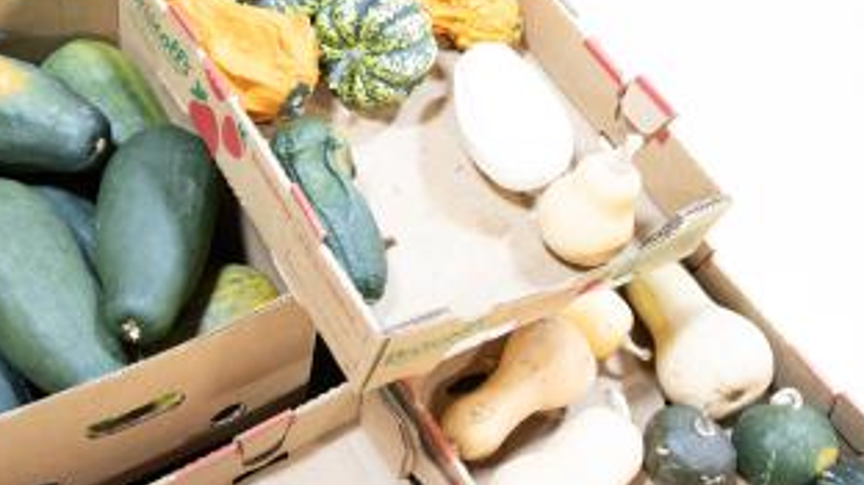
line length the green squash at [375, 45] to the white squash at [522, 386]: 0.32 m
